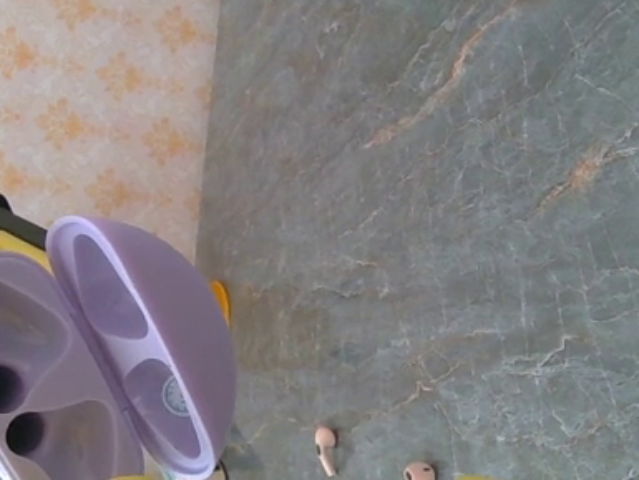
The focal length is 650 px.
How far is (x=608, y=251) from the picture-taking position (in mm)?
269

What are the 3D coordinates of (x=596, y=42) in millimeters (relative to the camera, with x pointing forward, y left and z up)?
(285, -120, 85)

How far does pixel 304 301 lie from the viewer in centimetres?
50.3

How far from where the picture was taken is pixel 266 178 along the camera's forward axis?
593mm

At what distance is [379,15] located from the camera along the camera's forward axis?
44.7cm

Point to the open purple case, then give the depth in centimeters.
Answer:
(78,351), 10.3 centimeters

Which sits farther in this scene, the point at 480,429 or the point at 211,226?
the point at 211,226

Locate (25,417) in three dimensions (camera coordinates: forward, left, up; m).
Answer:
(0.103, 0.048, -0.029)

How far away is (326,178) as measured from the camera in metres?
0.491

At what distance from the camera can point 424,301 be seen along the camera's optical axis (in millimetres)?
373

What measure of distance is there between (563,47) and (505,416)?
0.569ft

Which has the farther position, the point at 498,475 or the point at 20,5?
the point at 20,5

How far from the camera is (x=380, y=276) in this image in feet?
1.359

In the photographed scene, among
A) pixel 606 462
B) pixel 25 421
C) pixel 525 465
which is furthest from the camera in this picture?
pixel 525 465

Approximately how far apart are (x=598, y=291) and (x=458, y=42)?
16.8 cm

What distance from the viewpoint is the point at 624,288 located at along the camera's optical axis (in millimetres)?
260

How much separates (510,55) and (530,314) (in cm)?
13.1

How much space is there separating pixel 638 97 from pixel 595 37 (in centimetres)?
3.8
